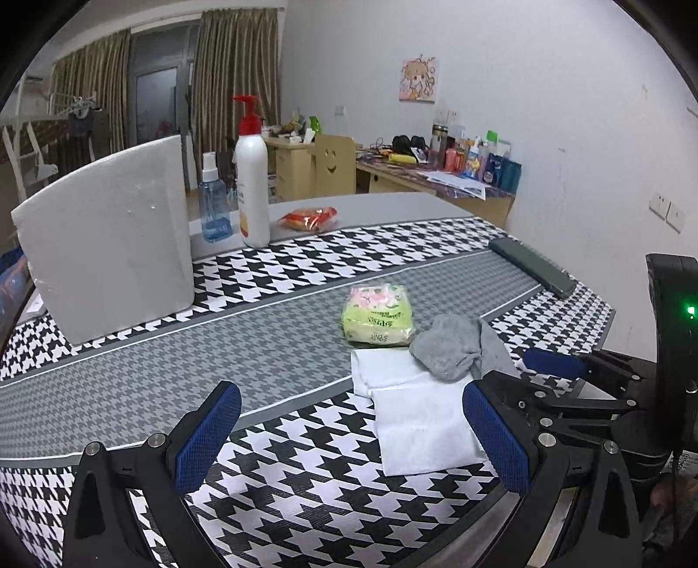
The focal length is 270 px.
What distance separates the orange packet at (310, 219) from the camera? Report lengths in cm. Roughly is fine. 37 cm.
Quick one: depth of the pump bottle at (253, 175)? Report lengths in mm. 276 mm.
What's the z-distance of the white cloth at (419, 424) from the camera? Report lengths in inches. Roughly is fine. 6 in.
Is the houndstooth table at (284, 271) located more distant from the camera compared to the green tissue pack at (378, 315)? Yep.
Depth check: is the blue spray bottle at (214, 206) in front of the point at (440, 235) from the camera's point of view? Yep.
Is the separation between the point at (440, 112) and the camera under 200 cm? Yep.
